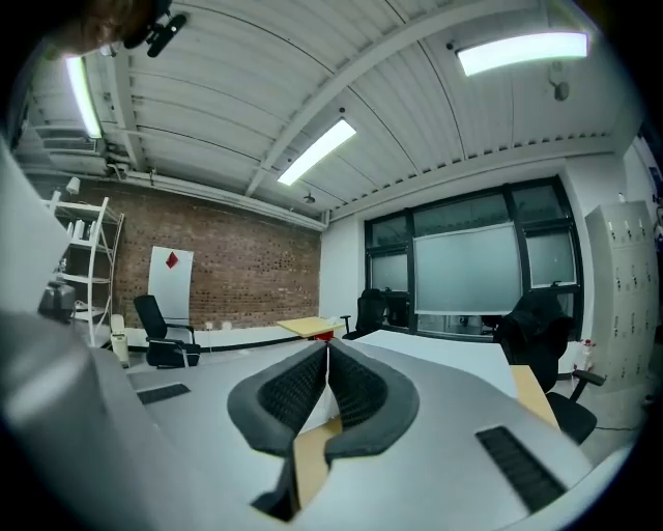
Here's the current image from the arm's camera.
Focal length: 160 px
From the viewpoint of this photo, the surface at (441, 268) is 2.23 metres away.
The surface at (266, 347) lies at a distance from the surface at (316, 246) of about 2.52 metres.
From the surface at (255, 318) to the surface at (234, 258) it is 1.18 metres.
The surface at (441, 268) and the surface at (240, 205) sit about 3.63 metres from each other.
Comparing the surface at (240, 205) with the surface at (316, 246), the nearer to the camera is the surface at (240, 205).
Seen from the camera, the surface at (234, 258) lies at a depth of 2.59 metres.
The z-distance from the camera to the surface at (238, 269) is 2.63 metres.
